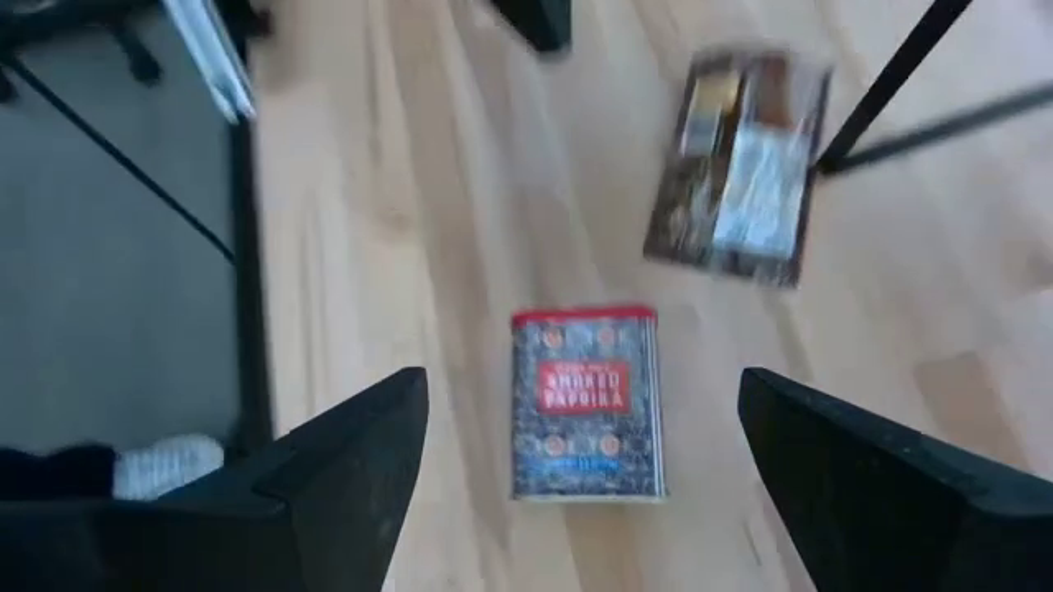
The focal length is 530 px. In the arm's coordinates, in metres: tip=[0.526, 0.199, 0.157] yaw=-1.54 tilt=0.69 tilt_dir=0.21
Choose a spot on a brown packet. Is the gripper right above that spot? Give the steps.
Brown packet: pixel (729, 216)
Going straight down, the gripper lands at: (602, 431)
Offset right in the picture ~ 0.070 m
Offset up in the picture ~ 0.113 m
Picture right, in the arm's axes = (cos(yaw), sin(yaw)) = (cos(-1.54), sin(-1.54)) = (0.031, -1.000)
Picture up, in the arm's axes = (-sin(yaw), cos(yaw)) = (1.000, 0.031)
Move = offset right * picture right + offset up * picture up = 0.070 * (0.031, -1.000) + 0.113 * (1.000, 0.031) = (0.115, -0.066) m
Target = tip + move = (0.526, 0.199) + (0.115, -0.066) = (0.641, 0.133) m
Distance to move = sqrt(0.115**2 + (-0.066)**2) = 0.133 m
Lined up (within 0.02 m)? 0.133 >= 0.02, so no
